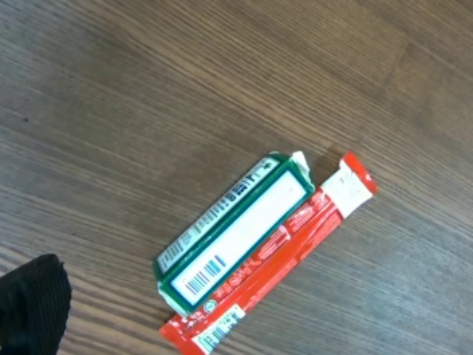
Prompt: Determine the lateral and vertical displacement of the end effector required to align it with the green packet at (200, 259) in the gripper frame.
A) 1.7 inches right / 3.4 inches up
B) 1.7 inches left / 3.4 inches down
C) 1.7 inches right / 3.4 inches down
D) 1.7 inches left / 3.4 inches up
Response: B)

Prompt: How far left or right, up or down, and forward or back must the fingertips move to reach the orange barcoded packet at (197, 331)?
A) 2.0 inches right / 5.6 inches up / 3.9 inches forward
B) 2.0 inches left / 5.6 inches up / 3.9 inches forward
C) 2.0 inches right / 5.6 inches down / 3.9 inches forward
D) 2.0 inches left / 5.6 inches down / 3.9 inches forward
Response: D)

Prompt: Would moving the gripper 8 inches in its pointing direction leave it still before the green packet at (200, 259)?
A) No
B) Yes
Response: A)

